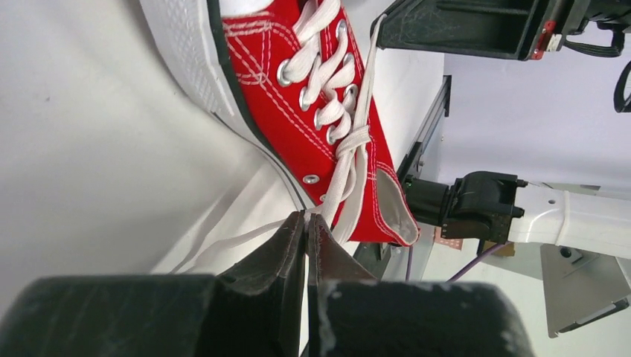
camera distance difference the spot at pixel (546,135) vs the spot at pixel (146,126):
50 cm.
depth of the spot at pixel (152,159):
12 cm.
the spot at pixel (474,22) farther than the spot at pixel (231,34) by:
8 cm.
